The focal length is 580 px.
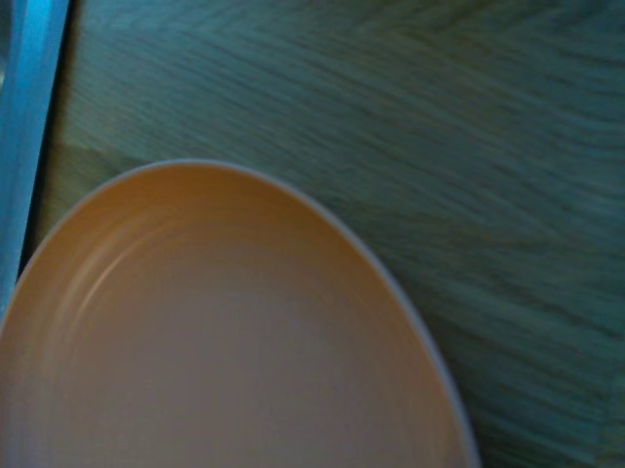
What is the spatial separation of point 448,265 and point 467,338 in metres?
0.02

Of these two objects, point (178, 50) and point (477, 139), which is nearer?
point (477, 139)

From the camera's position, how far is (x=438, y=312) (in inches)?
5.81

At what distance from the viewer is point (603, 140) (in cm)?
12.8

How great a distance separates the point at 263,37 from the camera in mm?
182

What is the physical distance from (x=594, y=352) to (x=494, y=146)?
0.05 m

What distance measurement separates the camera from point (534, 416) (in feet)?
0.44

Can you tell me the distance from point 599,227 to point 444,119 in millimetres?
45

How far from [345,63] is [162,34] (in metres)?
0.08

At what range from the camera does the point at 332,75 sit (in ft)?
0.55

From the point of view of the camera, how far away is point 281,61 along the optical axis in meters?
0.18

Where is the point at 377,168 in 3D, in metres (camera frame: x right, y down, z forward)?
(0.015, -0.019, 0.158)

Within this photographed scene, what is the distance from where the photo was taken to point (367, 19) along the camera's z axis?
16.1 centimetres

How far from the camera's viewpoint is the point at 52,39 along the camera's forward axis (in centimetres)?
23.9

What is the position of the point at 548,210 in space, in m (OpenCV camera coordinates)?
(0.051, -0.006, 0.133)

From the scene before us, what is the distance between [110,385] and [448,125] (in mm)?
155

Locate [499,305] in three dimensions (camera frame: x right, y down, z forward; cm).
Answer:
(4.2, 1.6, 13.9)

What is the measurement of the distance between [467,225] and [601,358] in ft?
0.14

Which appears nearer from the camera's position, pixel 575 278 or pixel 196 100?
pixel 575 278

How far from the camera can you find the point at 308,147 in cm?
17.1

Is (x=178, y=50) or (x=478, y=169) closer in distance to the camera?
(x=478, y=169)
